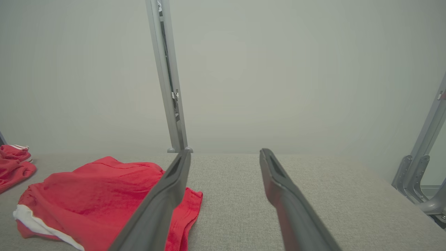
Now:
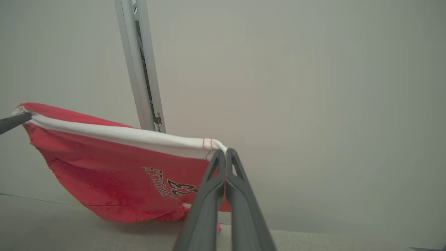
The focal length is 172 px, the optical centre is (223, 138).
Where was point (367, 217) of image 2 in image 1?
[318, 148]
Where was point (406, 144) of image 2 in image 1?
[336, 92]
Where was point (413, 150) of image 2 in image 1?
[341, 96]
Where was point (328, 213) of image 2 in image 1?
[292, 148]
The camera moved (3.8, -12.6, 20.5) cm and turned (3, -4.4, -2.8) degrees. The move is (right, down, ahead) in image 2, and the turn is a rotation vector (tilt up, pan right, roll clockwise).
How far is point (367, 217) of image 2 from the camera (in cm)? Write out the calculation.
Same point in image 1: (318, 148)
Lens distortion: too large to triangulate
Depth by eye ≈ 47.5 cm
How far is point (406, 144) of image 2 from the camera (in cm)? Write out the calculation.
Same point in image 1: (336, 92)
Lens distortion: too large to triangulate
Depth by eye ≈ 37.8 cm
